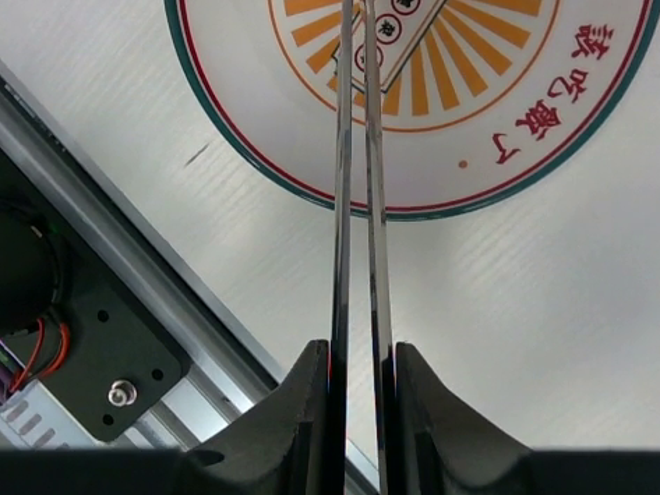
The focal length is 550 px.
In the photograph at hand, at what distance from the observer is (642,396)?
0.244 metres

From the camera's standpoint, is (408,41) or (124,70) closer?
(408,41)

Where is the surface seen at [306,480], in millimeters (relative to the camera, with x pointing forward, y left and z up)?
(76, 3, -33)

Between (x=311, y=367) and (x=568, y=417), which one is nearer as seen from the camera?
(x=311, y=367)

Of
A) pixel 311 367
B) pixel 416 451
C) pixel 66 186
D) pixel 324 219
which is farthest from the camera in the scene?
pixel 66 186

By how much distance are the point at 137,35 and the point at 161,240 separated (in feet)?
0.316

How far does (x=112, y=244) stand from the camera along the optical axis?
0.282m

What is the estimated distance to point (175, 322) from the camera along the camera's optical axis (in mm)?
282

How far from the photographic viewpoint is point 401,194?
0.240 m

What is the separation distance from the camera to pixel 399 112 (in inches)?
9.60

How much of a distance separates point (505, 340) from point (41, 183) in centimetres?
24.1

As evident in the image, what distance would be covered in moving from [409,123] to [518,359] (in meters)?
0.122

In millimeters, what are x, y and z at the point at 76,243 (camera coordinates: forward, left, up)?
(280, 125, 2)

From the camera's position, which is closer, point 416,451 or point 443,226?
point 416,451

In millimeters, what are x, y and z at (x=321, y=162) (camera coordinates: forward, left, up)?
(247, 3, 37)

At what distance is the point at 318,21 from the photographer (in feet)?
0.802

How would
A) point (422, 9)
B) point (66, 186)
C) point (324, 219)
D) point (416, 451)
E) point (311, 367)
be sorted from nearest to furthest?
point (416, 451), point (311, 367), point (422, 9), point (324, 219), point (66, 186)

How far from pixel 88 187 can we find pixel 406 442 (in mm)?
242

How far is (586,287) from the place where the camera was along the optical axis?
24.3cm

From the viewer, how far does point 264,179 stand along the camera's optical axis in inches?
10.43

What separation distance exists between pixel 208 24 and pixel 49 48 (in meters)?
0.087

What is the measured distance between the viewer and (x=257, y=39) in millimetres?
248

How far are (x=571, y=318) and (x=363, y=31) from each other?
160mm
